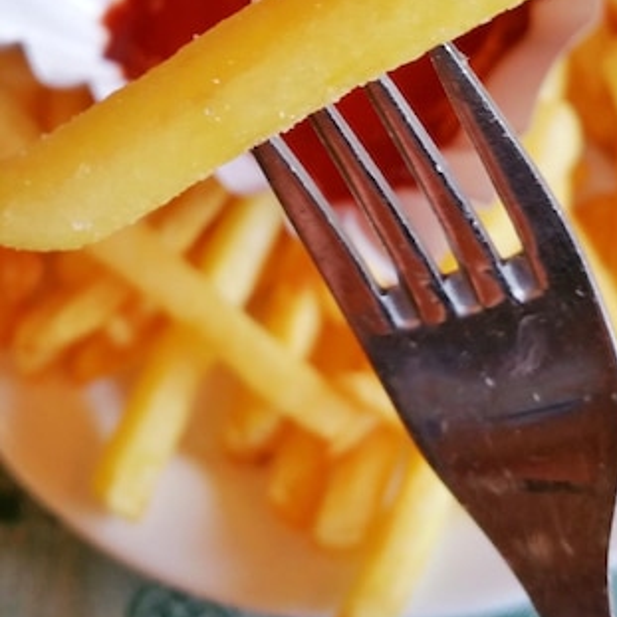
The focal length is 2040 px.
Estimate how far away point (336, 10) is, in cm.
21.7
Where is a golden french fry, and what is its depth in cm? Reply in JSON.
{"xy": [183, 360], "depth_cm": 30.6}
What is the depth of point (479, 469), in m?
0.253
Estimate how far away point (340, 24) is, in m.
0.217
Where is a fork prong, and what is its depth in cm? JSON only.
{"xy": [508, 169], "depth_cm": 24.8}
